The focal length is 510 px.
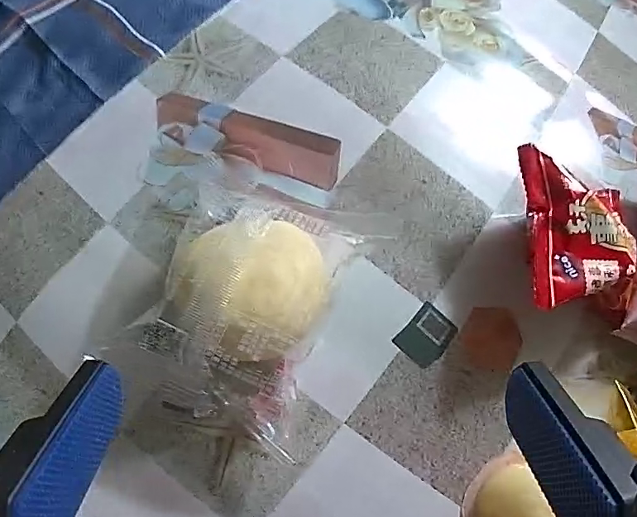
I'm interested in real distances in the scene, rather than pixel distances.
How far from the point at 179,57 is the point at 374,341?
0.169 meters

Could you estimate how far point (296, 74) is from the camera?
243 mm

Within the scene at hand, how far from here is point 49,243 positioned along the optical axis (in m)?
0.201

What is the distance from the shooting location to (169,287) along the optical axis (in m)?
0.166

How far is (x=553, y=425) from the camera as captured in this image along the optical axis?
3.54 inches

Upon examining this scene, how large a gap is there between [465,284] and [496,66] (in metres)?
0.132

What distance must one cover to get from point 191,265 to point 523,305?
147mm

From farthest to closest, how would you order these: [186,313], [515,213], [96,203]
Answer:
[515,213]
[96,203]
[186,313]

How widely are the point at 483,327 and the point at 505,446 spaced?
5.3 cm

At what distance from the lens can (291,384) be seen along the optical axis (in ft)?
0.643

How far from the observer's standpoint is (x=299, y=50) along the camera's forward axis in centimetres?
24.7

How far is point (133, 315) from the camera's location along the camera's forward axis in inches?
7.75

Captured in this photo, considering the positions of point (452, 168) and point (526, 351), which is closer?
point (526, 351)

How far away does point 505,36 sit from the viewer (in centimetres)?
27.1

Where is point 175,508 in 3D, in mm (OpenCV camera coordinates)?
(-55, 98, 175)

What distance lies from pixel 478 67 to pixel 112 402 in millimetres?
248

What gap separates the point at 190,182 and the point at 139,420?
0.104 metres

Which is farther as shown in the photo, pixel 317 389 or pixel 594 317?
pixel 594 317

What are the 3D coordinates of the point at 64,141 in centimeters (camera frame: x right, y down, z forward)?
(-12.1, -5.5, 21.7)

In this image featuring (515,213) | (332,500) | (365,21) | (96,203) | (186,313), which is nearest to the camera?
(186,313)

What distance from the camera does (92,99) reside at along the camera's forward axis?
22.5 centimetres

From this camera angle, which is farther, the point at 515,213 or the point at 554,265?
the point at 515,213

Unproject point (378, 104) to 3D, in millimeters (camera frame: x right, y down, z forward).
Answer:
(30, -76, 242)
